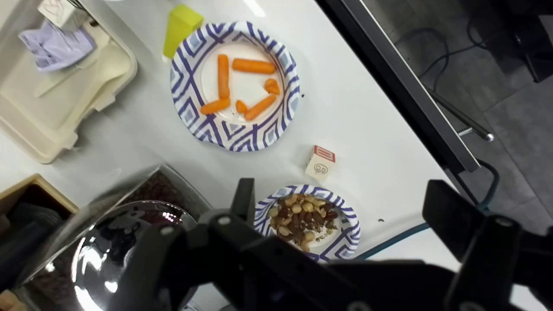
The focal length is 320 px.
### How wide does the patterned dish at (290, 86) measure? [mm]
Somewhere near 148 mm.

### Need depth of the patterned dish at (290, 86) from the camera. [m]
Roughly 0.346 m from the viewpoint.

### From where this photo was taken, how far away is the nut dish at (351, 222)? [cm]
That's 41.2 cm.

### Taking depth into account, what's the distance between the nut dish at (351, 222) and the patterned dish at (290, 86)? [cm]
approx 19.3 cm

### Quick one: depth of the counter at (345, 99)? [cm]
38.1 cm or so.

